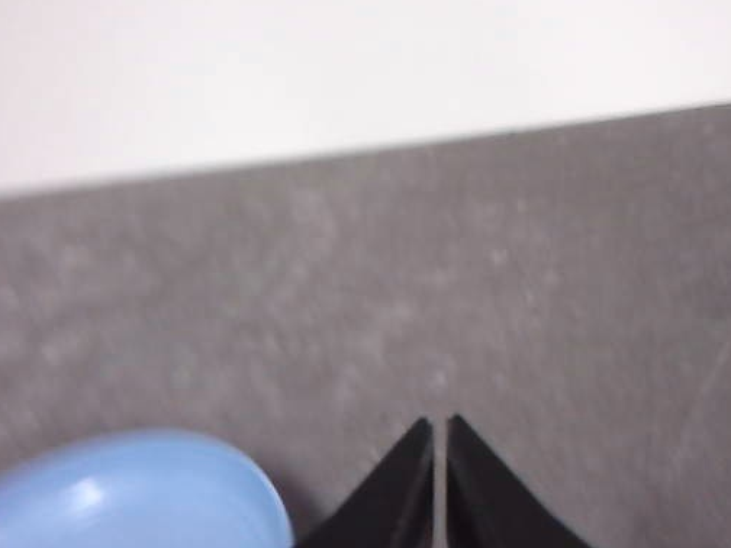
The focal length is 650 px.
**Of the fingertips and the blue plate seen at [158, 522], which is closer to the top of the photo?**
The fingertips are nearer the top of the photo than the blue plate seen at [158, 522].

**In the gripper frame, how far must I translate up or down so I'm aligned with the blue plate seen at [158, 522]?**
It's 149 mm down in the gripper's frame.

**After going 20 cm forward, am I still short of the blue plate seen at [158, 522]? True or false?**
false

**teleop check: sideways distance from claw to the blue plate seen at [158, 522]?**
Estimate: 134 mm to the left.

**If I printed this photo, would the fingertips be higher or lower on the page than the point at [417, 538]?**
In the photo, the fingertips appear higher than the point at [417, 538].

